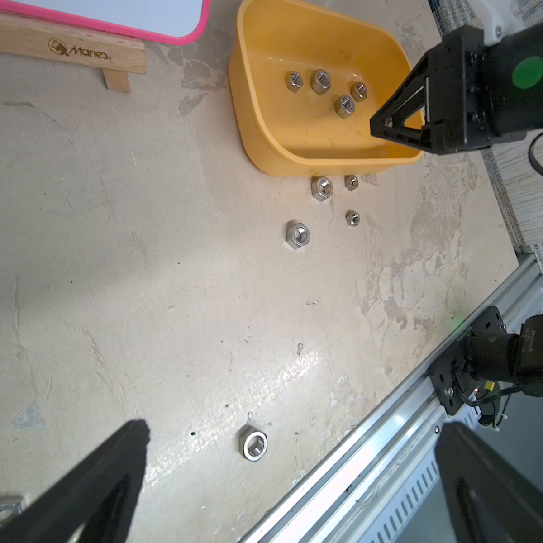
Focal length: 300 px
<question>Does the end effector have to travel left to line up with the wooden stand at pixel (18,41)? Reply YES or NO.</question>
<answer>YES</answer>
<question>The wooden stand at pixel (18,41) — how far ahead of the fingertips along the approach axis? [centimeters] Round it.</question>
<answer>17 cm</answer>
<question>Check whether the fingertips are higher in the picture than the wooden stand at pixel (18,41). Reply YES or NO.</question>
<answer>NO</answer>
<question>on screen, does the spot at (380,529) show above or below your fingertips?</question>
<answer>below</answer>
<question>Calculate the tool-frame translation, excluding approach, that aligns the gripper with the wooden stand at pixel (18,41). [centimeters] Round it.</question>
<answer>left by 18 cm and up by 12 cm</answer>
